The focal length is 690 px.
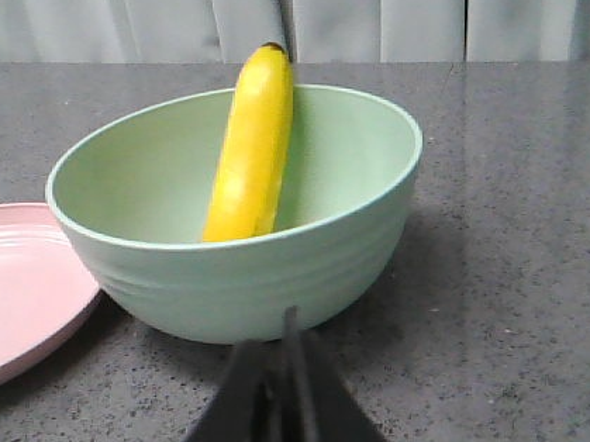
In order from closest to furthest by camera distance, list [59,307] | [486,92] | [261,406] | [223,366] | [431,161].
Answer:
1. [261,406]
2. [223,366]
3. [59,307]
4. [431,161]
5. [486,92]

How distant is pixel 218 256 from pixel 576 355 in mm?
189

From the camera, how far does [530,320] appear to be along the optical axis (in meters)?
0.38

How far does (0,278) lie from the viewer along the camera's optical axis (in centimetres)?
45.6

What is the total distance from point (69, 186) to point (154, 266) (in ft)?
0.36

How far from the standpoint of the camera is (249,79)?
419 mm

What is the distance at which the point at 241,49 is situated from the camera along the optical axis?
0.82 meters

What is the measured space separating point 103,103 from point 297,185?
38.1 centimetres

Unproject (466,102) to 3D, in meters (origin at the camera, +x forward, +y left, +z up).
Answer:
(0.653, -0.160, 0.111)

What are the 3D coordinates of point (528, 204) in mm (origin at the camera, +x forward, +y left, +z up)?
(481, -159, 11)

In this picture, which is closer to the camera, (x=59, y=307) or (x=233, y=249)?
(x=233, y=249)

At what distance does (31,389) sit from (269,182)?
17.2cm

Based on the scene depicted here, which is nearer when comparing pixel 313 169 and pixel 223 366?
pixel 223 366

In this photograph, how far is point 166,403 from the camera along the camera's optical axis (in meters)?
0.35

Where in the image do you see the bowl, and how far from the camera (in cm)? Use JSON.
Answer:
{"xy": [241, 261], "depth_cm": 28.9}

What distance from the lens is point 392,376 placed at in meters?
0.35

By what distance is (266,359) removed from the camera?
4.12 inches

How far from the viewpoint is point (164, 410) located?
1.132 ft
